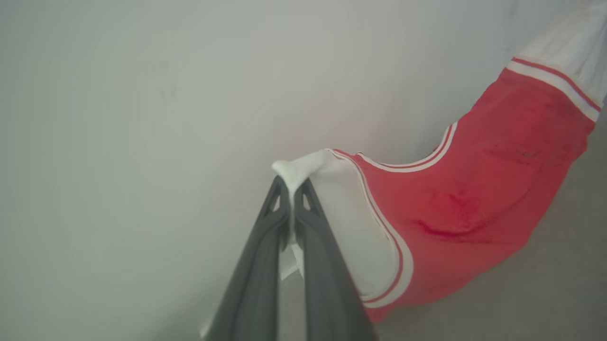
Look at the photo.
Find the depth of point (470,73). Roughly 457 mm.
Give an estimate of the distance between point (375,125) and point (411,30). Roughly 163 mm.
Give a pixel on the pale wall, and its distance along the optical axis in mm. (142,95), 277 mm
